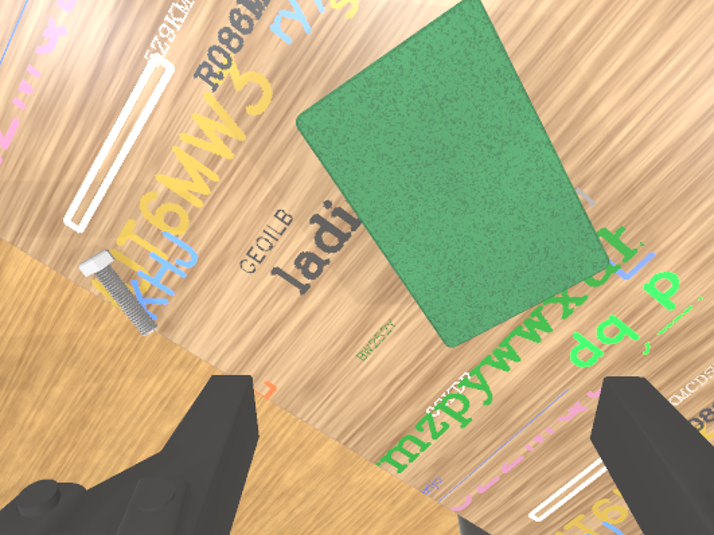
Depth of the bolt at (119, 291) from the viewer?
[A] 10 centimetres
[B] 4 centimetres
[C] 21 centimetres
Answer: [C]
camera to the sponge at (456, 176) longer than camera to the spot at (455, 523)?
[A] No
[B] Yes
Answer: [A]
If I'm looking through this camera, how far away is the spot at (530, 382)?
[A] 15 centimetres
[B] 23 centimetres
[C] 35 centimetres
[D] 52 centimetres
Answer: [B]
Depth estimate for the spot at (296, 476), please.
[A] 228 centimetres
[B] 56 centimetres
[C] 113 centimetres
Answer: [C]
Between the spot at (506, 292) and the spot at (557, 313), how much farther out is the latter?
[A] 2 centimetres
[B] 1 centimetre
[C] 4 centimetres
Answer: [C]
